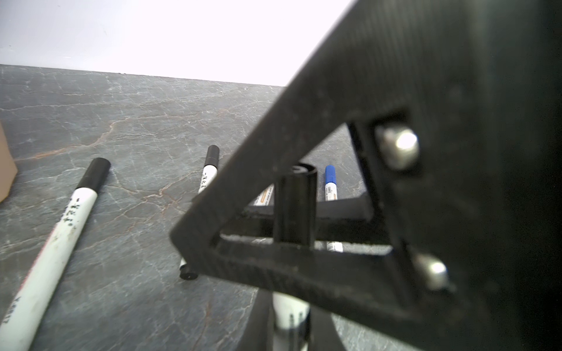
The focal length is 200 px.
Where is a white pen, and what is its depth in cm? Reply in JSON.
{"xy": [61, 247], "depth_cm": 13.1}
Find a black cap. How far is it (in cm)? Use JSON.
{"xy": [94, 177], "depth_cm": 17.2}
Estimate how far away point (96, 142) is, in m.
0.201
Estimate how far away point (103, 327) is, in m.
0.111
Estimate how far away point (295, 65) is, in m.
0.496
